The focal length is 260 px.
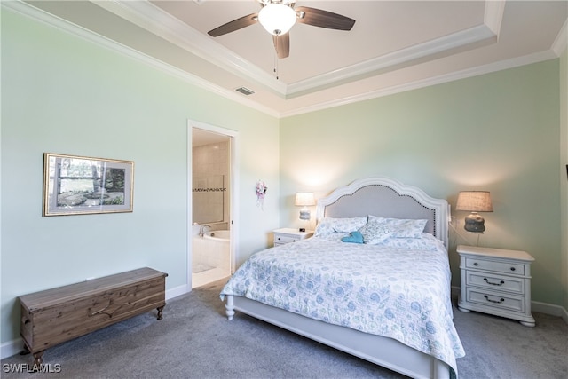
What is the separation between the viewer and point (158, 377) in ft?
6.09

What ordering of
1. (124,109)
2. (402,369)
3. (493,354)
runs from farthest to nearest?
(124,109), (493,354), (402,369)

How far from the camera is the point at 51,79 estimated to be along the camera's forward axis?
229 cm

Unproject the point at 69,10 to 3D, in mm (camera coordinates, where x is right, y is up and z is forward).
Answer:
(-1803, 1508, 2168)

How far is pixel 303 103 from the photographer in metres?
4.46

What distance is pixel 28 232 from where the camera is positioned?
217cm

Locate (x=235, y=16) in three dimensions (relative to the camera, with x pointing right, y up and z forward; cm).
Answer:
(-47, 169, 252)

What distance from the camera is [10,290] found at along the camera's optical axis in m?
2.08

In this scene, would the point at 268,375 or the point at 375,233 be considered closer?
the point at 268,375

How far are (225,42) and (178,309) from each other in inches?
121

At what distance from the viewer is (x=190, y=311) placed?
2.91m

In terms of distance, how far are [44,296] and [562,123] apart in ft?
17.1

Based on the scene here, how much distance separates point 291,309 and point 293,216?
265 centimetres

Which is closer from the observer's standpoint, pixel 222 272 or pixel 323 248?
pixel 323 248

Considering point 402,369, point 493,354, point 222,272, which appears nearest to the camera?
point 402,369

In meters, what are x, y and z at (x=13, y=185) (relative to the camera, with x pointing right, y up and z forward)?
(-2.20, 0.03, 2.10)

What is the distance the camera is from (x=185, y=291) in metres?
3.40

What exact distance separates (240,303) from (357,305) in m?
1.27

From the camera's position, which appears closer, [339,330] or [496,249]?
[339,330]

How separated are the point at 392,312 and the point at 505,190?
7.90 feet

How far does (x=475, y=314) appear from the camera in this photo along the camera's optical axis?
2797mm

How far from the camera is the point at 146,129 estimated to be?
9.83ft

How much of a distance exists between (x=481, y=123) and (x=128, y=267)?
14.8ft
